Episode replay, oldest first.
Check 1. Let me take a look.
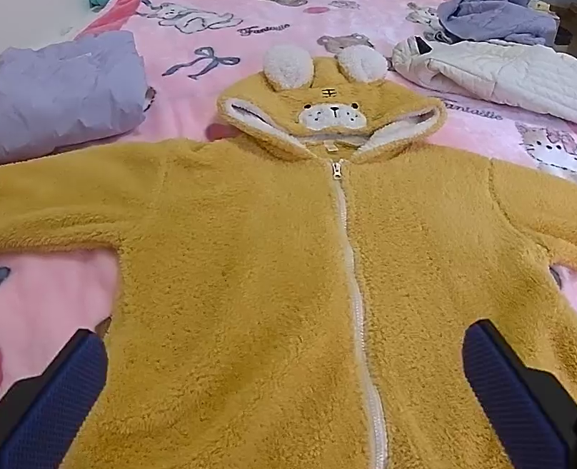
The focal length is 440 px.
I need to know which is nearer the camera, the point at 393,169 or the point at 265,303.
point at 265,303
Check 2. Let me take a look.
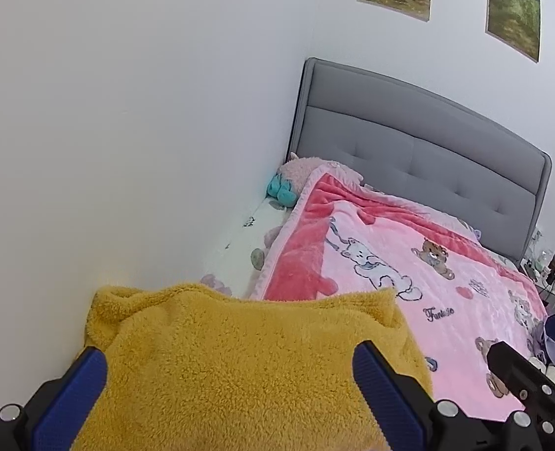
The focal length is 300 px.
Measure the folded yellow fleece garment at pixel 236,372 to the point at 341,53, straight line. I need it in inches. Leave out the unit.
81.9
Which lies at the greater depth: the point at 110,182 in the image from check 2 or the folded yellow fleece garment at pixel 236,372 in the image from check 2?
point at 110,182 in the image from check 2
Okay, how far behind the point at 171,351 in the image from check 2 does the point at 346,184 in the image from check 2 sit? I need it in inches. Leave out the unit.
38.1
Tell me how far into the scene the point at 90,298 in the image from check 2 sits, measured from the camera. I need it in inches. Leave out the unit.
15.5
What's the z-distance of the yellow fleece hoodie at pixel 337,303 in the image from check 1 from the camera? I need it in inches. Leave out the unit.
18.2
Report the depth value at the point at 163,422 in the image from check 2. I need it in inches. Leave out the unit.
11.3
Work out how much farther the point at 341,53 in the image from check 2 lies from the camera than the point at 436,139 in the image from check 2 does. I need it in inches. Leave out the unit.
10.7
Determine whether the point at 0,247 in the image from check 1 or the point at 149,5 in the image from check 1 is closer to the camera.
point at 0,247 in the image from check 1
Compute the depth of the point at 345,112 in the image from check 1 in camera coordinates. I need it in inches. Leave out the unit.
28.0
